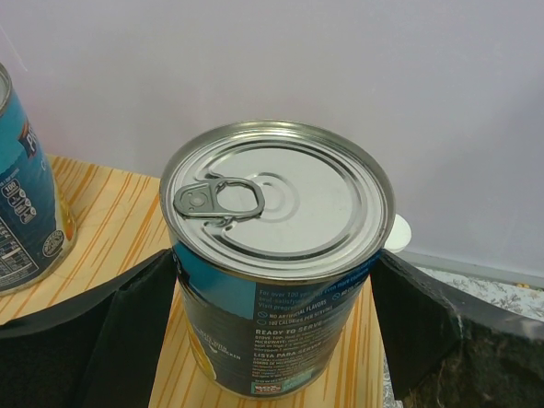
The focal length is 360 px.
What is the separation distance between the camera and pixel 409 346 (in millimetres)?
106

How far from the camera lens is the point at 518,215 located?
541 mm

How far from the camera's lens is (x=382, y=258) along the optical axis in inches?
5.22

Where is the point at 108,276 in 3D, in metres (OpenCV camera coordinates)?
(-0.102, 0.045, 0.223)

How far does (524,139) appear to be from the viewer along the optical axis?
45.4cm

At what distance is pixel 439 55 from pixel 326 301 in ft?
1.289

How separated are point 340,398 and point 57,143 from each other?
2.108 feet

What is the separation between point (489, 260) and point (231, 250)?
0.651 metres

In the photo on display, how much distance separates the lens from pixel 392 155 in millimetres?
511

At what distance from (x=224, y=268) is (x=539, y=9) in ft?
1.427

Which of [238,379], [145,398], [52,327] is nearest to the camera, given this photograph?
[52,327]

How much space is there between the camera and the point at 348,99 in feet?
1.528

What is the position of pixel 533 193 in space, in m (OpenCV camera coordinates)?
(0.375, -0.015, 0.507)

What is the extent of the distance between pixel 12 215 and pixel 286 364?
0.153m

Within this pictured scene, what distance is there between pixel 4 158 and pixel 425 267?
24.21 inches

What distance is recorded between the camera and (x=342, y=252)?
0.110 metres

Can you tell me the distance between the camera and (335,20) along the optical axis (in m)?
0.402

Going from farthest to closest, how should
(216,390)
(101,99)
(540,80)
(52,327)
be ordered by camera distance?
(101,99) → (540,80) → (216,390) → (52,327)

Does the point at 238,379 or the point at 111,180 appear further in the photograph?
the point at 111,180

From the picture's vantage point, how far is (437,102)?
1.456ft

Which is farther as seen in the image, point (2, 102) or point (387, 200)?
point (2, 102)

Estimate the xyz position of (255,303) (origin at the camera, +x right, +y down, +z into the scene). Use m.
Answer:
(-0.005, 0.030, 0.110)

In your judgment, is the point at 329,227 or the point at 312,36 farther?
the point at 312,36
